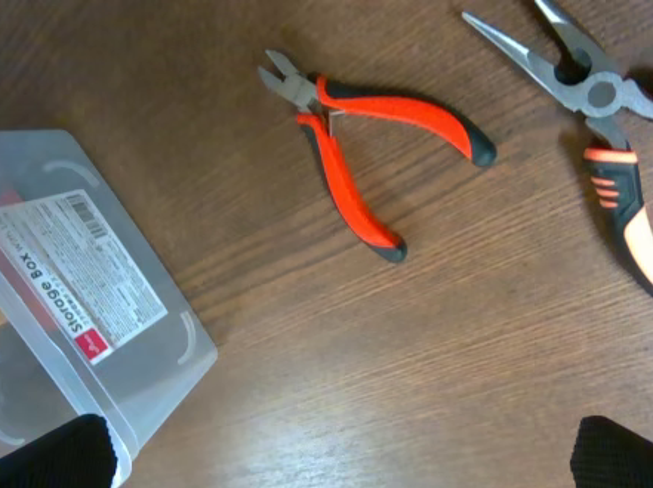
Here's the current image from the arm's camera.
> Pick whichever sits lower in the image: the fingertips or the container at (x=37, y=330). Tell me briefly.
The fingertips are lower in the image.
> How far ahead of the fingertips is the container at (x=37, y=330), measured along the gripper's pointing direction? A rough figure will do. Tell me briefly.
0.10 m from the fingertips.
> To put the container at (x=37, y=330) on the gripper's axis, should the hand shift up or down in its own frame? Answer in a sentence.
In the end effector's frame, pointing straight at the container at (x=37, y=330) requires the gripper to move down.
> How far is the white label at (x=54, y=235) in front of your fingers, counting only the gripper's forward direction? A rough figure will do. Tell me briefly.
Approx. 0.14 m.
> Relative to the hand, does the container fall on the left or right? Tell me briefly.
Left for the container.
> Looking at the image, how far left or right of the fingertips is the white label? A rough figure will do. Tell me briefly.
0.14 m left to line up with the white label.
